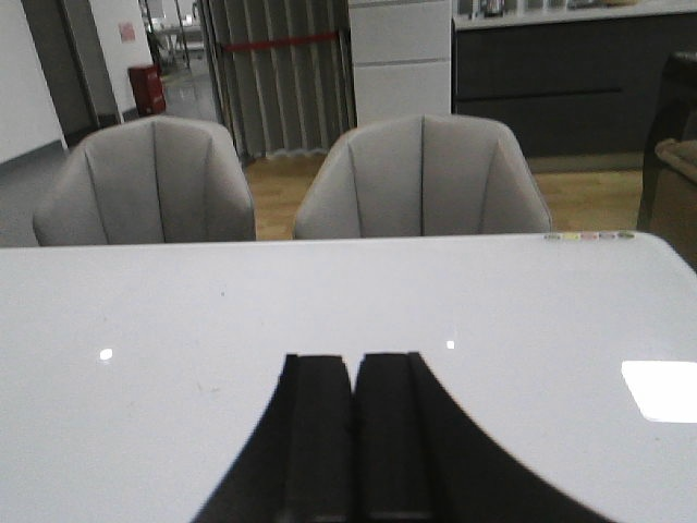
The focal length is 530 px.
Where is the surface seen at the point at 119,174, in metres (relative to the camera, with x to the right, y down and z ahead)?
(-0.536, -0.176, 1.281)

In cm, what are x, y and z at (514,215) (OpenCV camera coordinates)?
(31.4, -6.2, 99.6)

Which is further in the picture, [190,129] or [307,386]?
[190,129]

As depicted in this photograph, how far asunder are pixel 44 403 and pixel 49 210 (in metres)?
0.719

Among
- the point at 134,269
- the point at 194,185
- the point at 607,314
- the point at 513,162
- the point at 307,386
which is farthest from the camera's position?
the point at 194,185

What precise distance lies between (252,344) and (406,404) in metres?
0.605

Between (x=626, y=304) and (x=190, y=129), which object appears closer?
(x=626, y=304)

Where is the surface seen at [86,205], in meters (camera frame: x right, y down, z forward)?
(-0.603, -0.102, 1.261)

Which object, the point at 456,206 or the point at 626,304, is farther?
the point at 456,206

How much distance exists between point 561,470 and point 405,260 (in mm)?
433

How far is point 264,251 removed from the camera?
0.940 metres

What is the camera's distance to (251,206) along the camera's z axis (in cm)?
117.9

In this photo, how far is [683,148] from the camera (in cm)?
159.7

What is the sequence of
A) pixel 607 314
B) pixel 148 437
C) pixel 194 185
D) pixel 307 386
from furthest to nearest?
1. pixel 194 185
2. pixel 607 314
3. pixel 148 437
4. pixel 307 386

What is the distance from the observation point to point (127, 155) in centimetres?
128.0

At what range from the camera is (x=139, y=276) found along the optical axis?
2.929ft

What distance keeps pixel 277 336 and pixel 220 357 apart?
7.6cm

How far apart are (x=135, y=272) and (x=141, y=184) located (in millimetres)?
463

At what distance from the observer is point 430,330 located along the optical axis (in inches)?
26.84

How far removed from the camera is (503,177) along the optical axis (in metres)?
1.021

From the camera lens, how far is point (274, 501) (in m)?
0.078

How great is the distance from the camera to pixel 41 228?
1201 millimetres
